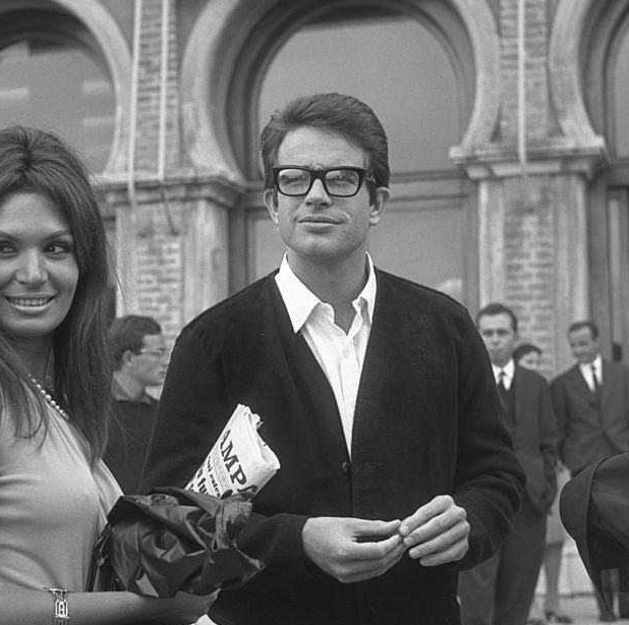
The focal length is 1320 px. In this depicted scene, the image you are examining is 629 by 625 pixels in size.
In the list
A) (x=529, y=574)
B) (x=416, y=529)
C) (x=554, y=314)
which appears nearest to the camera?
(x=416, y=529)

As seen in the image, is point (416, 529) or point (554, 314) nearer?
point (416, 529)

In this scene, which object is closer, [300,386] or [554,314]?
[300,386]

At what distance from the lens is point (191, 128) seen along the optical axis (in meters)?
11.1

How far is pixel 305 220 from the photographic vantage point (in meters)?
2.60

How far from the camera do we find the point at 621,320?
10934 mm

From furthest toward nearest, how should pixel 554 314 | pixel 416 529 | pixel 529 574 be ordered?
pixel 554 314, pixel 529 574, pixel 416 529

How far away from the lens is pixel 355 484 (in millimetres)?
2532

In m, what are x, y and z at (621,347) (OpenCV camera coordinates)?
(2.51, 0.29, 10.91)

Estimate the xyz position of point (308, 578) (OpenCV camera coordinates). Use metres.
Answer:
(-0.01, 0.49, 2.44)

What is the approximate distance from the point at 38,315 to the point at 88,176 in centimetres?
27

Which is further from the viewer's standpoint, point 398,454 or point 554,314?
point 554,314

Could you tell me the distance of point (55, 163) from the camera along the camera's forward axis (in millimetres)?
2243

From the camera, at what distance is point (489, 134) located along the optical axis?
10381 mm

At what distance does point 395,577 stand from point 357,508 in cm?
16

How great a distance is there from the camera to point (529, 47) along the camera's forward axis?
411 inches

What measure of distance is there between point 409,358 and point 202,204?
840 cm

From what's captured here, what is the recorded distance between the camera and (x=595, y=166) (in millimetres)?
10506

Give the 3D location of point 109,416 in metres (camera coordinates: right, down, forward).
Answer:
(-0.37, 0.19, 2.40)

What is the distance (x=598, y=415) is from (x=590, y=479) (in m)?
7.09

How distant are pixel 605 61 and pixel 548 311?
7.45ft

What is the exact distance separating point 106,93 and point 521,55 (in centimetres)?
388

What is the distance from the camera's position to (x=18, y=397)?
82.4 inches
